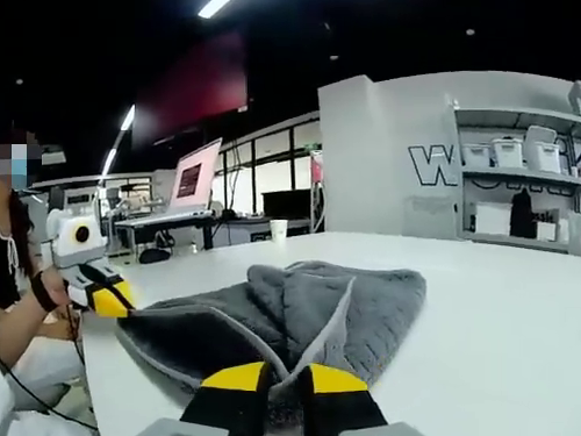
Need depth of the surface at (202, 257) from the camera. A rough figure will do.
about 0.68m
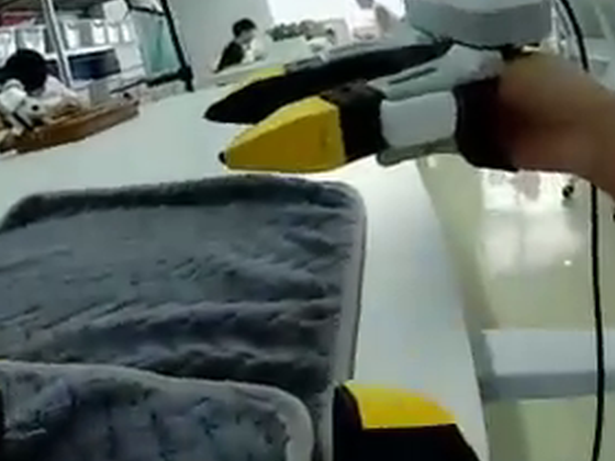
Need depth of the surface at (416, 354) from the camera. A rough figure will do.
about 0.17m
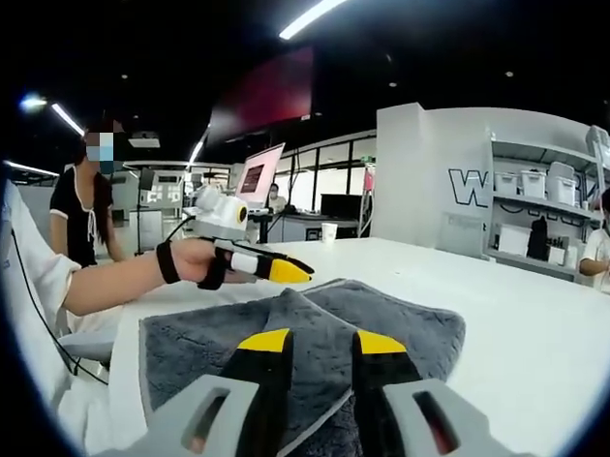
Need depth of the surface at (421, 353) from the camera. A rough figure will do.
about 0.15m
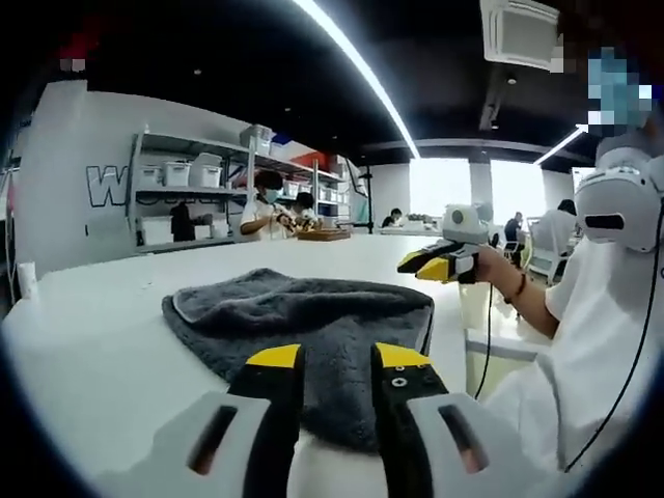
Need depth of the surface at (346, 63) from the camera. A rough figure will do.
about 2.03m
